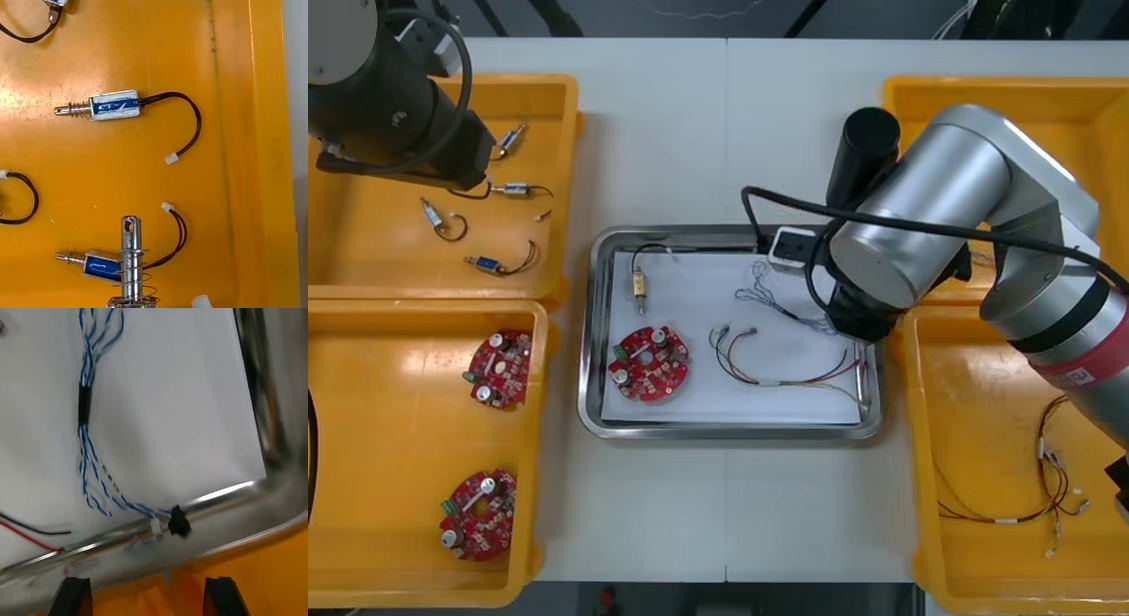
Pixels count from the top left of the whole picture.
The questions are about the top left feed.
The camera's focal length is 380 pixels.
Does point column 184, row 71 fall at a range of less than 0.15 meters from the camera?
no
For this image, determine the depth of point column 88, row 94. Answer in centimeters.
roughly 24.3 centimeters
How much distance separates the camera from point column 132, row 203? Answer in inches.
roughly 10.0 inches
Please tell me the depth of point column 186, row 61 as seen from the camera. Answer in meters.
roughly 0.241 meters
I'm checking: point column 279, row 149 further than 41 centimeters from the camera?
no
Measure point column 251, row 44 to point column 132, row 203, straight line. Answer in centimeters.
roughly 12.7 centimeters
